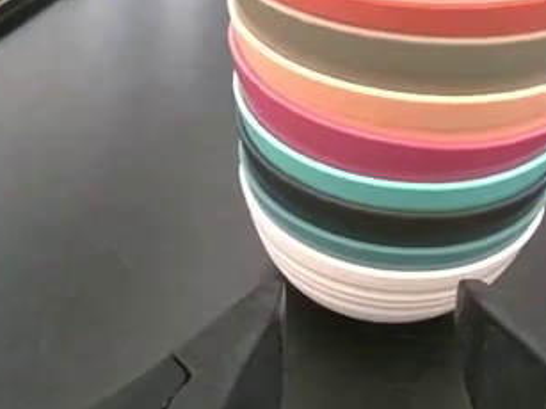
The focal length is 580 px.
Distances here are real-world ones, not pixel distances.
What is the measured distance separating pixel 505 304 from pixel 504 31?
0.314ft

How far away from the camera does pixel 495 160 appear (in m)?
0.192

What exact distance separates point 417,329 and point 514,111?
0.154 metres

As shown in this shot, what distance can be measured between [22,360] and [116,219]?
0.105m

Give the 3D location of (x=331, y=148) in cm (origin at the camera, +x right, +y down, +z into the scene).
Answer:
(2.1, -1.9, 19.7)

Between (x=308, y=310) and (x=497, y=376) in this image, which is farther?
(x=308, y=310)

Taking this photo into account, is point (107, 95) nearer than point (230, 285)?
No

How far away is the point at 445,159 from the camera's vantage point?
188mm

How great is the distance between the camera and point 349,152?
195 millimetres

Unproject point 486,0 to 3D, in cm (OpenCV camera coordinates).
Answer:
(5.7, -5.5, 15.0)

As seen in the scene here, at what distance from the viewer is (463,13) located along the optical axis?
15.2 centimetres

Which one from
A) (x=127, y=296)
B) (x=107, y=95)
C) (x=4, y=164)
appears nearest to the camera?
(x=127, y=296)

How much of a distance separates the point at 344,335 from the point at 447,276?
0.277ft

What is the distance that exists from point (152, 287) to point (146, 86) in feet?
0.725

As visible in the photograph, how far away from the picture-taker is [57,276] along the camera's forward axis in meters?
0.334

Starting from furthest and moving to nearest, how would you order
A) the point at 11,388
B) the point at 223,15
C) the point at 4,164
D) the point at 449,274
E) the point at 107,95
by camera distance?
the point at 223,15
the point at 107,95
the point at 4,164
the point at 11,388
the point at 449,274

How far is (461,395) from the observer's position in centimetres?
26.9

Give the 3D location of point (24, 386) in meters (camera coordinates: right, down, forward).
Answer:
(-0.117, 0.087, 0.282)

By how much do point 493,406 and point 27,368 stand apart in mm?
259

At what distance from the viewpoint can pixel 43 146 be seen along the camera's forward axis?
0.428 metres

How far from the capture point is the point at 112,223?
1.202 feet

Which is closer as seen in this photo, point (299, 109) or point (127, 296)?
point (299, 109)

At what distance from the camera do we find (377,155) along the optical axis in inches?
7.56
